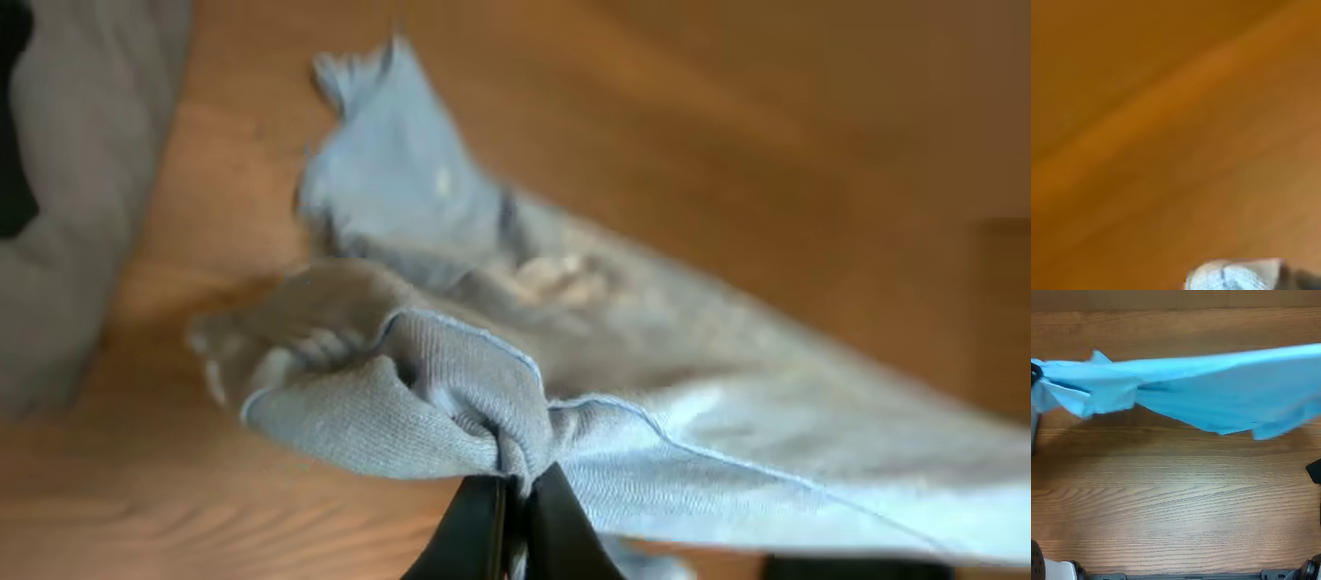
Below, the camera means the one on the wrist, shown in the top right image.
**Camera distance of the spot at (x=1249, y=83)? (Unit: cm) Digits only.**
60.8

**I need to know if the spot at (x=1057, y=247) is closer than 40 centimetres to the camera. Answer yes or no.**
no

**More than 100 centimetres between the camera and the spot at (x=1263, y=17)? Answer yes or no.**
no

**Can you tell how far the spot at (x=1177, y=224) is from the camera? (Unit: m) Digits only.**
0.593

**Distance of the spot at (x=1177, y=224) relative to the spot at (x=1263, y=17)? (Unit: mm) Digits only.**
280

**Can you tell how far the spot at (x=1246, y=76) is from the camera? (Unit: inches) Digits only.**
24.2

